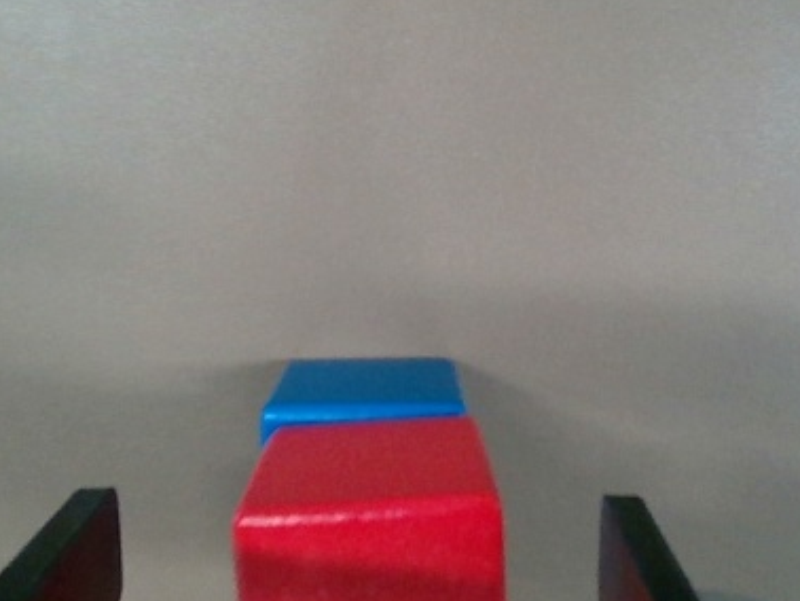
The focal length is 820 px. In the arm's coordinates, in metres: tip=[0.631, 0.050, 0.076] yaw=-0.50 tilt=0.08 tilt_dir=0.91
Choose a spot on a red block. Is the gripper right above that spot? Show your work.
Red block: pixel (369, 583)
Spot straight below the gripper: (368, 515)
Offset right in the picture: about 0.000 m
Offset up in the picture: about -0.004 m
Picture right, in the arm's axes = (cos(yaw), sin(yaw)) = (cos(-0.50), sin(-0.50)) = (0.878, -0.479)
Picture up, in the arm's axes = (-sin(yaw), cos(yaw)) = (0.479, 0.878)
Move = offset right * picture right + offset up * picture up = 0.000 * (0.878, -0.479) + (-0.004) * (0.479, 0.878) = (-0.002, -0.004) m
Target = tip + move = (0.631, 0.050) + (-0.002, -0.004) = (0.629, 0.046) m
Length of the move = sqrt((-0.002)^2 + (-0.004)^2) = 0.004 m
Lined up (within 0.02 m)? 0.004 < 0.02, so yes
